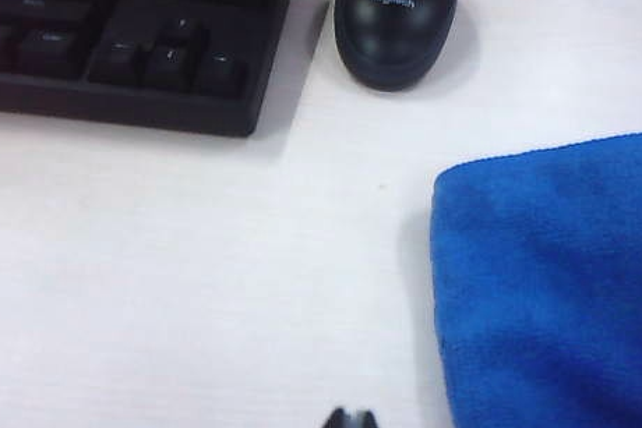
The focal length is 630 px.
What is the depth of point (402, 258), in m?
0.24
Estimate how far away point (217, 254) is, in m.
0.23
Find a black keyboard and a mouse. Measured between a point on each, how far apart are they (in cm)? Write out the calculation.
Black keyboard: at (112, 6), depth ≈ 28.1 cm
Mouse: at (394, 3), depth ≈ 30.9 cm
Gap in the image plane ≈ 12.4 cm
Depth gap = 30.9 − 28.1 = 2.8 cm
Distance = √(gap in the image plane² + depth gap²) = √(12.4² + 2.8²) = 12.7 cm
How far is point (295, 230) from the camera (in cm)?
24.7
